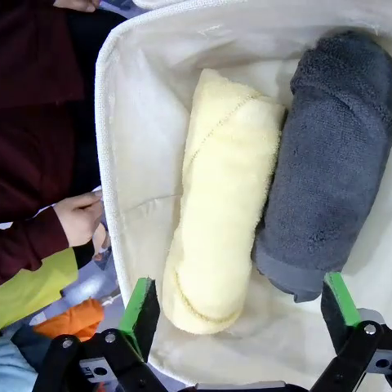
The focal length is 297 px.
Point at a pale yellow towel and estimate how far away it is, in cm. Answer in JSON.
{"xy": [216, 197], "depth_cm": 22.4}
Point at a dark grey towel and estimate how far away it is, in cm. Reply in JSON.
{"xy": [330, 163], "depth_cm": 18.4}
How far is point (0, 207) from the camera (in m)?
0.342
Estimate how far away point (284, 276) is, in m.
0.221
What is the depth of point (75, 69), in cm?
35.1
